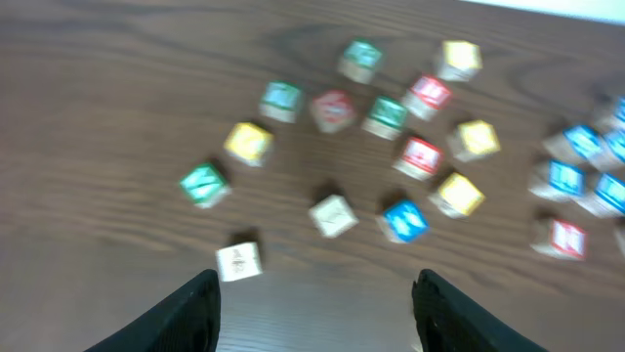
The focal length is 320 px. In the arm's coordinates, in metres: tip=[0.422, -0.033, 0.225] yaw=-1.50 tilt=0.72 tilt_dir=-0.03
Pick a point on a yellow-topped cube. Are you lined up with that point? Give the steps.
Yellow-topped cube: at (248, 142)
Going straight down, the gripper lands at: (292, 269)
Error right in the picture ≈ -0.047 m
Error up in the picture ≈ 0.122 m
Picture right, in the arm's axes = (cos(yaw), sin(yaw)) = (cos(-1.50), sin(-1.50)) = (0.071, -0.997)
Picture up, in the arm's axes = (-sin(yaw), cos(yaw)) = (0.997, 0.071)
Move = error right × picture right + error up × picture up = -0.047 × (0.071, -0.997) + 0.122 × (0.997, 0.071) = (0.118, 0.056) m
New position = tip + move = (0.422, -0.033) + (0.118, 0.056) = (0.540, 0.023) m
Distance to move = √(0.118² + 0.056²) = 0.131 m
Lined up (within 0.02 m)? 0.131 ≥ 0.02, so no
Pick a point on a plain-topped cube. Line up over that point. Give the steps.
Plain-topped cube: at (385, 120)
Going straight down, the gripper lands at: (292, 269)
Error right in the picture ≈ 0.092 m
Error up in the picture ≈ 0.150 m
Picture right, in the arm's axes = (cos(yaw), sin(yaw)) = (cos(-1.50), sin(-1.50)) = (0.071, -0.997)
Picture up, in the arm's axes = (-sin(yaw), cos(yaw)) = (0.997, 0.071)
Move = error right × picture right + error up × picture up = 0.092 × (0.071, -0.997) + 0.150 × (0.997, 0.071) = (0.156, -0.081) m
New position = tip + move = (0.422, -0.033) + (0.156, -0.081) = (0.578, -0.114) m
Distance to move = √(0.156² + (-0.081)²) = 0.176 m
Already lined up (within 0.02 m)? 0.176 ≥ 0.02, so no
